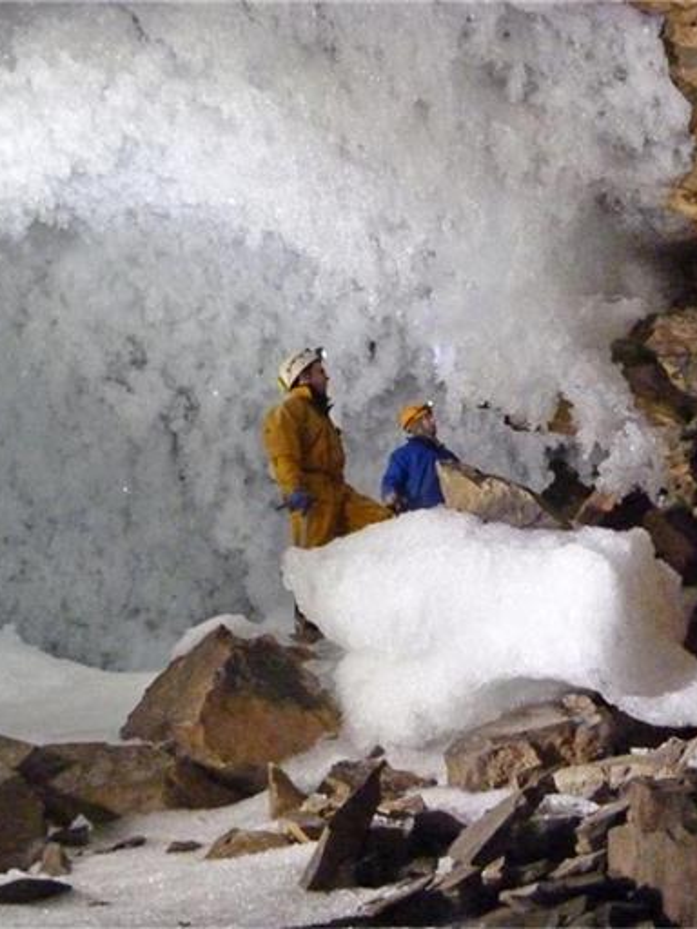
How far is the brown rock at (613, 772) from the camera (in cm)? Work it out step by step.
Edges: (554, 785), (690, 746)
Real size ≈ 29.6 cm
Size in the image = sqrt((690 - 554)^2 + (785 - 746)^2) = 141 px
Focal length ≈ 1300 px
Depth = focal length * real size / size in the image = 1300 * 29.6 / 141 = 272.9 cm
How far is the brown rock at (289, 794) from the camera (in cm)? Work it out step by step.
Edges: (278, 764), (278, 819)
Real size ≈ 11.9 cm
Size in the image = 819 - 764 = 55 px
Depth = focal length * real size / size in the image = 1300 * 11.9 / 55 = 281.3 cm
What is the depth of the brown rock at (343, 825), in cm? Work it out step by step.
Edges: (380, 760), (320, 892)
Real size ≈ 27.5 cm
Size in the image = sqrt((380 - 320)^2 + (892 - 760)^2) = 145 px
Depth = focal length * real size / size in the image = 1300 * 27.5 / 145 = 246.6 cm
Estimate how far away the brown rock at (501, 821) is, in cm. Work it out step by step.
Edges: (452, 866), (544, 792)
Real size ≈ 21.8 cm
Size in the image = sqrt((544 - 452)^2 + (866 - 792)^2) = 118 px
Depth = focal length * real size / size in the image = 1300 * 21.8 / 118 = 240.2 cm
